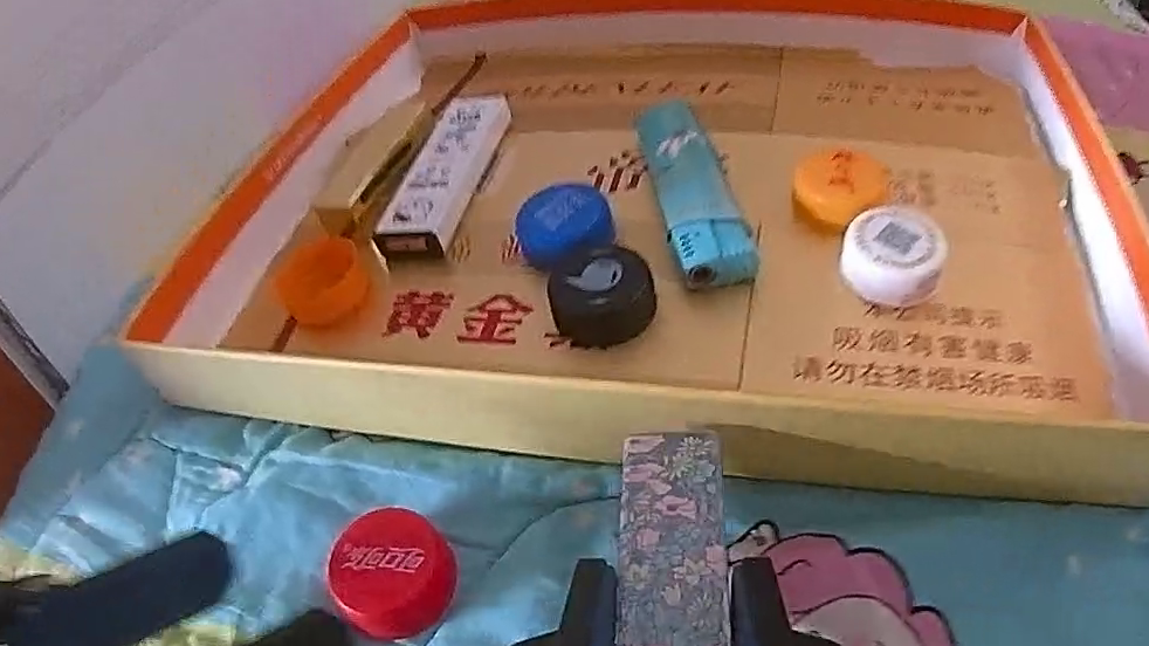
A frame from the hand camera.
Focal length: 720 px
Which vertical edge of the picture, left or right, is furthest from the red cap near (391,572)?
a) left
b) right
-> b) right
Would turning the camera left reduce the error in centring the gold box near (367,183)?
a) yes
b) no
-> a) yes
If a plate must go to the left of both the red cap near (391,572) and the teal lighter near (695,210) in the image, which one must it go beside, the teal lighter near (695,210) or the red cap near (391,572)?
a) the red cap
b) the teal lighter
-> a) the red cap
